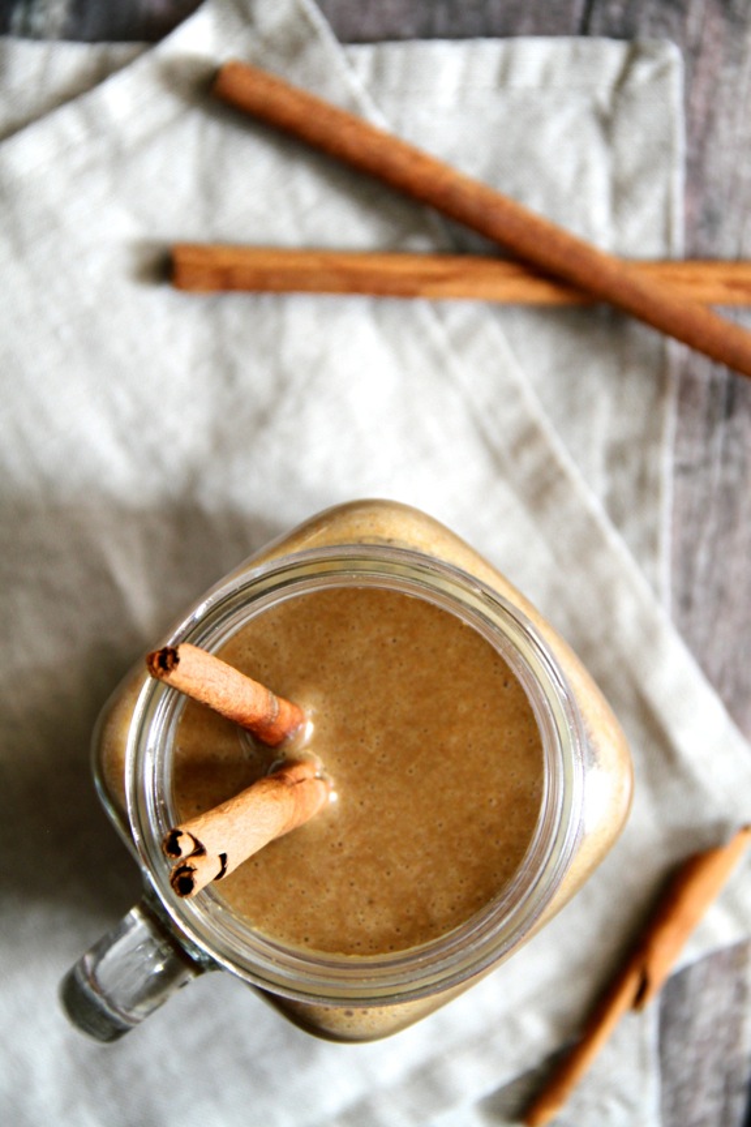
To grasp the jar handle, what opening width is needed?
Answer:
15 mm
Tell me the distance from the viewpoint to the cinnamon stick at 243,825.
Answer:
254 mm
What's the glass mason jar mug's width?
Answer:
76 mm
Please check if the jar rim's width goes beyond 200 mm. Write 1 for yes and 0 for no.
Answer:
0
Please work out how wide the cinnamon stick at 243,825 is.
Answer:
8 mm
